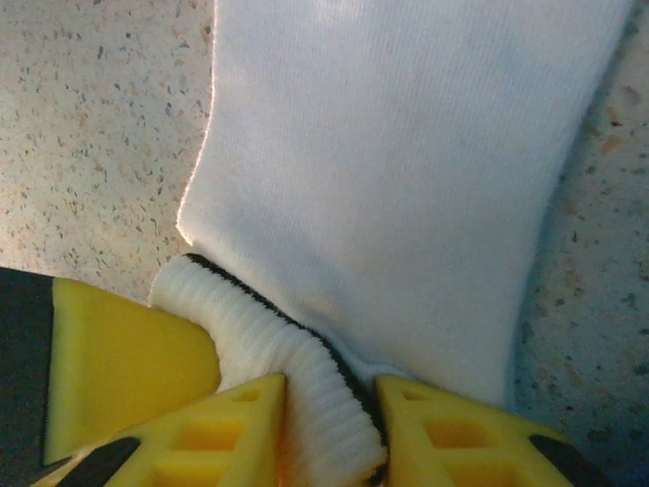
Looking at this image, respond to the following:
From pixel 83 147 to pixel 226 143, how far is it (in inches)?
2.83

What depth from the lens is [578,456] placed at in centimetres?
5.7

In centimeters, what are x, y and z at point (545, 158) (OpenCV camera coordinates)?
(3.9, -1.6, 7.1)

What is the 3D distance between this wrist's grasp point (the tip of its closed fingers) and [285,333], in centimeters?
1.8

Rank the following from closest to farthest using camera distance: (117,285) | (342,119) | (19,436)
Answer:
(19,436) → (342,119) → (117,285)

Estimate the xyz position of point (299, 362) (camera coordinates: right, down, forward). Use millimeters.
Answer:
(-6, 26, 90)

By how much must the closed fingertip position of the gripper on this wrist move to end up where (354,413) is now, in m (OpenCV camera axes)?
(0.005, 0.000, -0.010)

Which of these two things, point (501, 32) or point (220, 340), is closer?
point (501, 32)

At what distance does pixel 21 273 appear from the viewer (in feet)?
0.255

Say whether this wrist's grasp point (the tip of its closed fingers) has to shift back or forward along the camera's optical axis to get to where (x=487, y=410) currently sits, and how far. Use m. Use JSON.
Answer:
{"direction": "back", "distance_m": 0.022}

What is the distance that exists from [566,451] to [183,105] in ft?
0.386

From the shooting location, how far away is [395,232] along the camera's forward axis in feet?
0.286

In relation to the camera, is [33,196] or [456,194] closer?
[456,194]

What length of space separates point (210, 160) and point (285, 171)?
0.023 metres

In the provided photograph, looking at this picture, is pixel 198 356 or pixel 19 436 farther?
pixel 198 356

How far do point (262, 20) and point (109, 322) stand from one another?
76 millimetres

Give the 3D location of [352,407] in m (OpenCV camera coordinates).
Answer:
(0.006, 0.034, 0.083)

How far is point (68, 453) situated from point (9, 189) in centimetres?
15.7

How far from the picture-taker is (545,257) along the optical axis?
2.93 inches

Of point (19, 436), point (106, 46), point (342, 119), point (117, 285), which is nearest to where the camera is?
point (19, 436)

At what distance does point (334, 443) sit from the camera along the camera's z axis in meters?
0.080

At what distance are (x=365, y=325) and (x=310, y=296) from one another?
1.5 cm

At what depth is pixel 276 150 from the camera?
0.321ft

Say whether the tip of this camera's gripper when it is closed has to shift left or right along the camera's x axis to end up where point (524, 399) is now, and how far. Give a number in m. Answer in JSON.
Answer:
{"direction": "right", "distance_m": 0.040}

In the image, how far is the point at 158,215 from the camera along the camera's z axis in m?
0.127

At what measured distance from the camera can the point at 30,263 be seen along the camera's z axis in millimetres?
178

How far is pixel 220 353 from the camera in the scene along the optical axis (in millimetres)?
97
